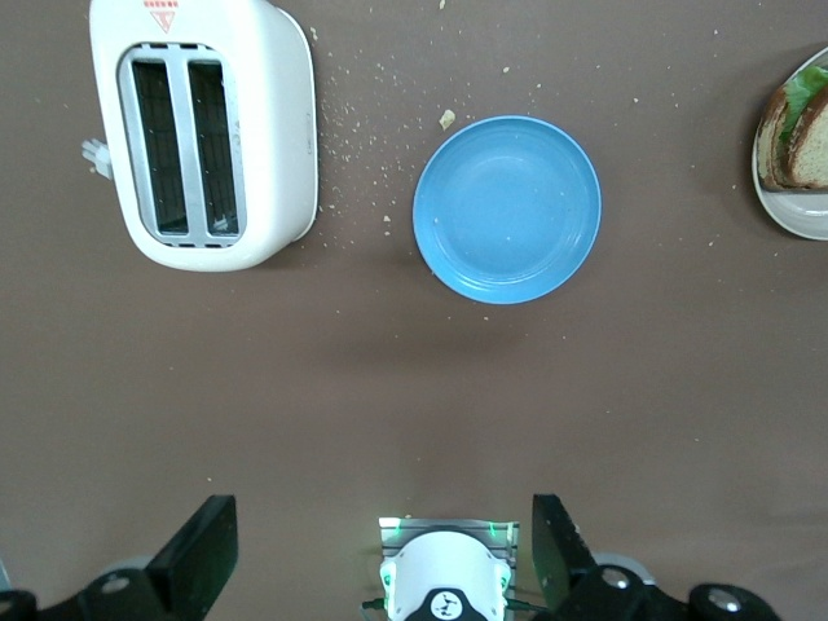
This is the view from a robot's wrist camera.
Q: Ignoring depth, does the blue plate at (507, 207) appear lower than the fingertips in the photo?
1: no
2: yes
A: 1
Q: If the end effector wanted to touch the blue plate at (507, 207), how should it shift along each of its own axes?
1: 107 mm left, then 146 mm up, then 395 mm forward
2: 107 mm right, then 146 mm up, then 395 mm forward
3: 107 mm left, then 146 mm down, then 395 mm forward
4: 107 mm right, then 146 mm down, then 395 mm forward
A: 2
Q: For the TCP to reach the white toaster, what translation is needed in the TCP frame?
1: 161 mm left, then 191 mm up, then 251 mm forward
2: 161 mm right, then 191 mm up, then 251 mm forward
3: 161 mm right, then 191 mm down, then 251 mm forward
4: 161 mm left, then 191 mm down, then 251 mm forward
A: 1
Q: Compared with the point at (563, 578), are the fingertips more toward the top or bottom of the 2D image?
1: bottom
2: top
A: 2
